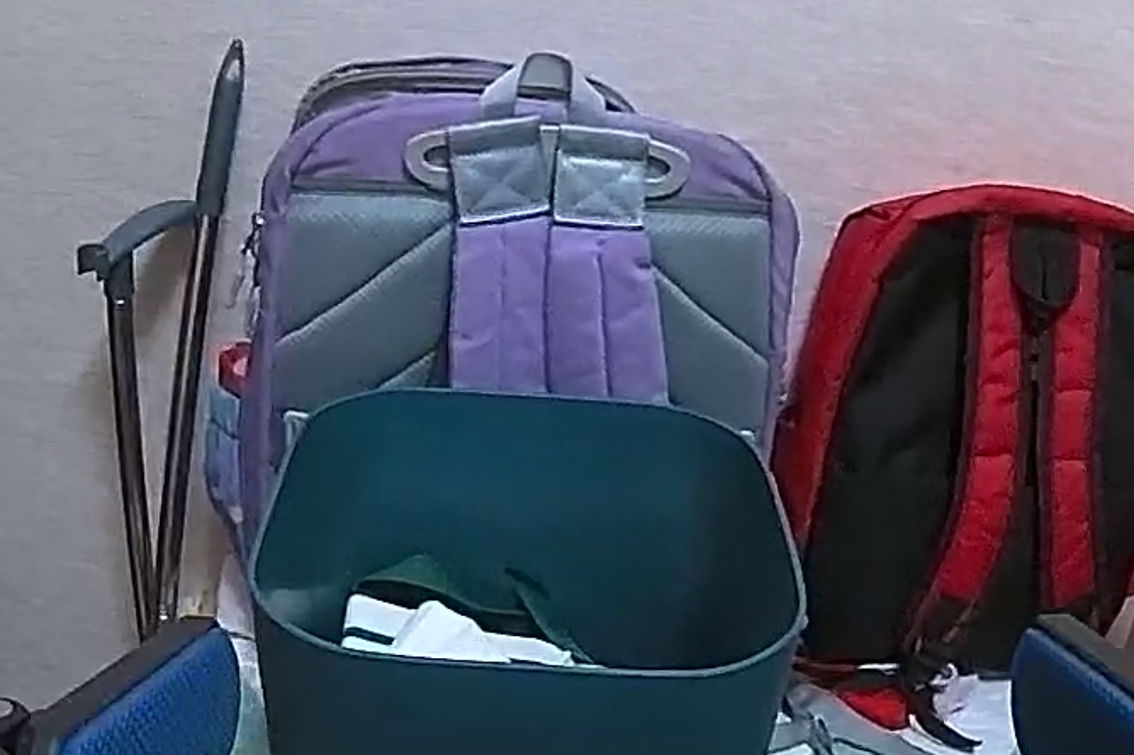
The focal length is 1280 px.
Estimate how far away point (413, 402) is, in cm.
62.9
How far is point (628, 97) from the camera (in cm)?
83.6
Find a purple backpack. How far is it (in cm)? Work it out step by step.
Location: (476, 226)
Opposite edges: (253, 312), (792, 212)
Apparent size = √((792 − 253)² + (312 − 212)²) = 548 px
True size ≈ 30.7 cm
Distance = focal length × true size ÷ apparent size = 1280 × 30.7 ÷ 548 = 71.7 cm
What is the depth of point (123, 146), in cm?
82.8
